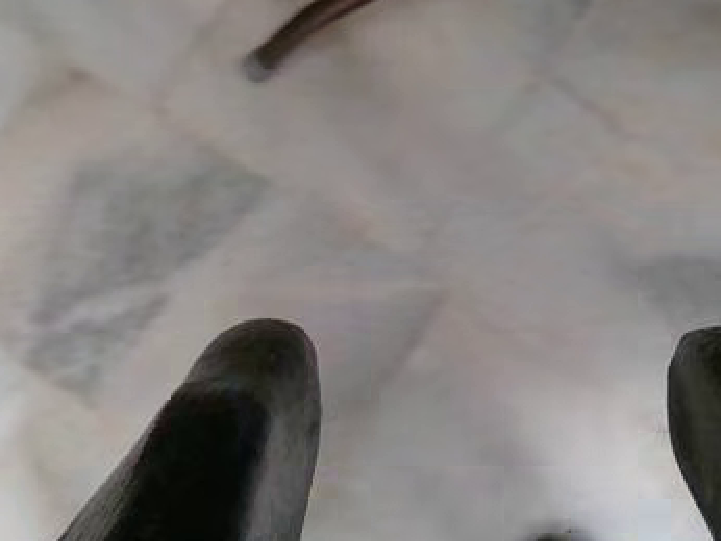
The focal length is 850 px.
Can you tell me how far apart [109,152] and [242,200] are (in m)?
0.14

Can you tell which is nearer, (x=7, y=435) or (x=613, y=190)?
(x=613, y=190)

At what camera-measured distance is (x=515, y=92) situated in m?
0.70

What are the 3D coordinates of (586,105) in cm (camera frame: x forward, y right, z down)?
(68.0, 18.2, -13.2)

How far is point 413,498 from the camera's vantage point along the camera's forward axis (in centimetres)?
64.6

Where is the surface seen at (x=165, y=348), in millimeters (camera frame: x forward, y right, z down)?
(717, -164, 66)

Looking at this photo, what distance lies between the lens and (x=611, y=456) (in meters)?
0.62

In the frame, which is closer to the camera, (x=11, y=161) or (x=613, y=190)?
(x=613, y=190)

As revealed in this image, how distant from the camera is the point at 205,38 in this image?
795 millimetres

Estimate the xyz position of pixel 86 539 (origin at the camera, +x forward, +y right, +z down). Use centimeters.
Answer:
(6.4, -2.1, 2.0)

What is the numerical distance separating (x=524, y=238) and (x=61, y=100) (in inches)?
17.95

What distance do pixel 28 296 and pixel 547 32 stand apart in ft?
1.66

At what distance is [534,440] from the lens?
2.087 ft

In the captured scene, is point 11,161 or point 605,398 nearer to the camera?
point 605,398

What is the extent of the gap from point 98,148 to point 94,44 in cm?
10.9

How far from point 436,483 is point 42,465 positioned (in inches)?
13.26

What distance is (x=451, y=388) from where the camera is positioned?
0.66 meters

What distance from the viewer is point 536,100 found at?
0.69m

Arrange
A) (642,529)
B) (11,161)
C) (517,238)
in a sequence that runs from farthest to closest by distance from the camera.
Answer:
(11,161)
(517,238)
(642,529)

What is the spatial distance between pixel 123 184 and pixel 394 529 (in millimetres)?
386

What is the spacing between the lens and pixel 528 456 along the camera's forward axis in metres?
0.64

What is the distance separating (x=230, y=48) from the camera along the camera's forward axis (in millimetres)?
785

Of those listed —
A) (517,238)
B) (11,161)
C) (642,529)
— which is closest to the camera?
(642,529)
